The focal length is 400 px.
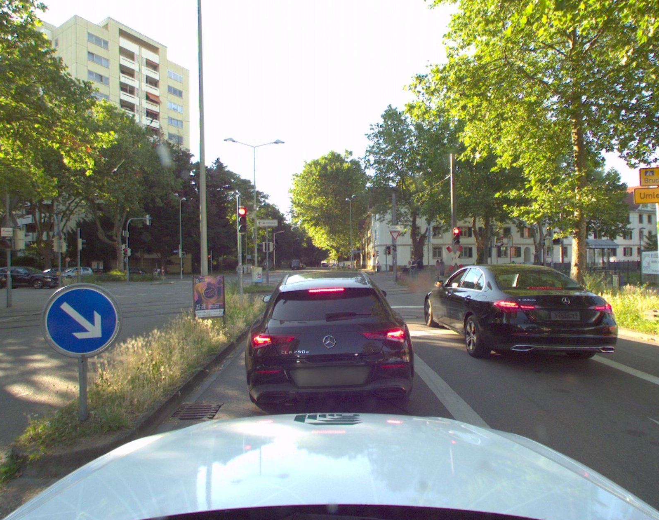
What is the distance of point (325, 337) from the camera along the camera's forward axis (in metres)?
3.63

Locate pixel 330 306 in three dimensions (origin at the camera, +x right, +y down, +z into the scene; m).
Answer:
(0.00, 0.46, 3.99)

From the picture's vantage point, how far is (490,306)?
18.9 feet

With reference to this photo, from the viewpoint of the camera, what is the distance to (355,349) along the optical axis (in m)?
3.62

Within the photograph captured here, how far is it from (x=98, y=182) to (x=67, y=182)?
7.64 m

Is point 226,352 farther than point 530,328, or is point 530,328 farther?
point 226,352

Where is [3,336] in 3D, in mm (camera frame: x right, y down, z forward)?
(-7786, 1795, 9359)

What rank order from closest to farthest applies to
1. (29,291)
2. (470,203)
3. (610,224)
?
1. (29,291)
2. (470,203)
3. (610,224)

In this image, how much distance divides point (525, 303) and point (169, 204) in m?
55.0

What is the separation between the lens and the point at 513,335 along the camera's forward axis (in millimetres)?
5407

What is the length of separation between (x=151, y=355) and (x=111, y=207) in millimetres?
41970

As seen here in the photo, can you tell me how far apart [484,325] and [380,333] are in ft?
8.80

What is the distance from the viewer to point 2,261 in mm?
61831

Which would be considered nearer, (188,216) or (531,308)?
(531,308)

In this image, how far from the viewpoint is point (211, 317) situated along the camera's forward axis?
837cm

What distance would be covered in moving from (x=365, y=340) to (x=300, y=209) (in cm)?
6367

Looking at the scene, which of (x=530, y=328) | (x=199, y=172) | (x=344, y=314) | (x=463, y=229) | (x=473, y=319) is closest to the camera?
(x=344, y=314)

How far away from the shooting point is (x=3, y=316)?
1317 centimetres

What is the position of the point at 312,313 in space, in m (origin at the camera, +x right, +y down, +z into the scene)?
(-0.17, 0.52, 3.92)

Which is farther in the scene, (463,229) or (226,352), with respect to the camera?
(463,229)

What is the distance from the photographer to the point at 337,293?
421 cm

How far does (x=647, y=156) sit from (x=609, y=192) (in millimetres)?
6638

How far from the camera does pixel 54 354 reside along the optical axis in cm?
719
